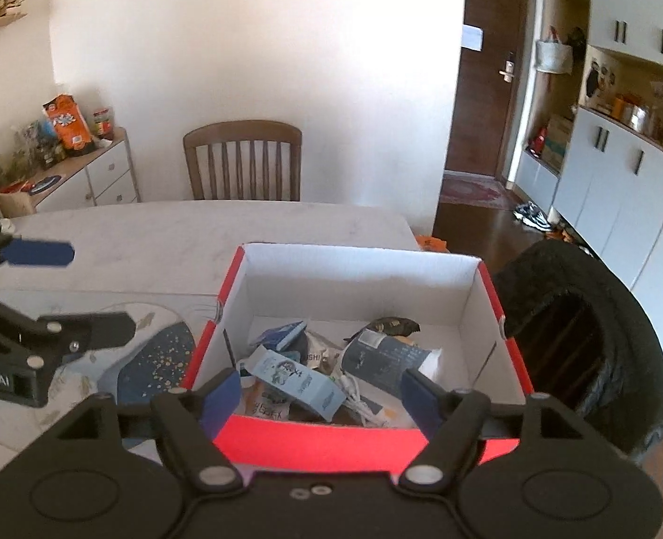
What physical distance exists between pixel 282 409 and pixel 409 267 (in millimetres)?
205

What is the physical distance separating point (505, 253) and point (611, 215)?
2.457ft

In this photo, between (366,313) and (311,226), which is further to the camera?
(311,226)

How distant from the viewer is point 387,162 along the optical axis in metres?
1.290

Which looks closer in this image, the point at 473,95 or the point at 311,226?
the point at 311,226

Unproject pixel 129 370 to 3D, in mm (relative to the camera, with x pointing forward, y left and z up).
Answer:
(357, 242, -118)

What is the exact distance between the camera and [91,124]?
3.468 feet

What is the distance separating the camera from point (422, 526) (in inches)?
1.64

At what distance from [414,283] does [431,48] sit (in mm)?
1038

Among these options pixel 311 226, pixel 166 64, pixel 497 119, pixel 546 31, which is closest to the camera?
pixel 311 226

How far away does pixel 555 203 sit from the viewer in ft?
7.013

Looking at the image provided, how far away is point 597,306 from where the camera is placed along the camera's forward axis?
44.2 cm

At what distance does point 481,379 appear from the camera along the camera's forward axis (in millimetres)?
332

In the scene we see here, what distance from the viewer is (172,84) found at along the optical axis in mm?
1073

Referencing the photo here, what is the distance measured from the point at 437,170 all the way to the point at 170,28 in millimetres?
1153

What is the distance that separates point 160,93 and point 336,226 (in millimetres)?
991

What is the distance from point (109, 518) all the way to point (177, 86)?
4.513ft

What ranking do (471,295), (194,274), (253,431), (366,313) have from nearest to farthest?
(253,431) → (471,295) → (366,313) → (194,274)

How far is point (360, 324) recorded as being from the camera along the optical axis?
43.4 centimetres

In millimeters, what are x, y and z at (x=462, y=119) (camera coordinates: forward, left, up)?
(2633, -1110, 1284)

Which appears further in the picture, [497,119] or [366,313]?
[497,119]

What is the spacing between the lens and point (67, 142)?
964 millimetres

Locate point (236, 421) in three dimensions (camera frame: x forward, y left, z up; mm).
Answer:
(221, 66, -105)
